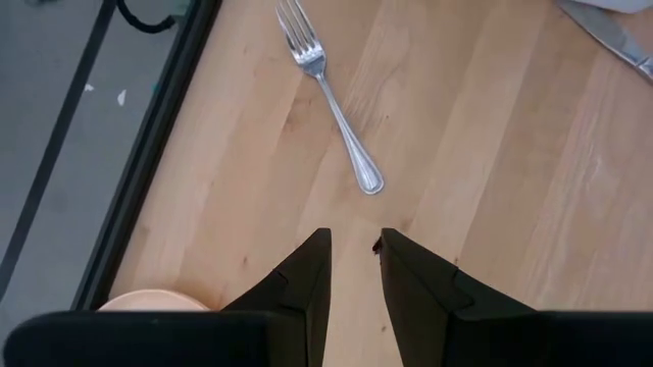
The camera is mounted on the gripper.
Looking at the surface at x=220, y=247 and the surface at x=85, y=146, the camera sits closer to the surface at x=220, y=247.
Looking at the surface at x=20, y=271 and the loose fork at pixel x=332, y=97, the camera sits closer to the loose fork at pixel x=332, y=97.
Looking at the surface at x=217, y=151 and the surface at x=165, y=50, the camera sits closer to the surface at x=217, y=151.
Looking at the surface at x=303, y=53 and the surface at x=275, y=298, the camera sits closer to the surface at x=275, y=298.
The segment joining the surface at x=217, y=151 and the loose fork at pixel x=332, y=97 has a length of 12.3 centimeters.
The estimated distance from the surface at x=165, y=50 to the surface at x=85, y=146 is 54.1 centimeters.
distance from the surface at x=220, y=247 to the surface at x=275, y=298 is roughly 27.5 centimeters
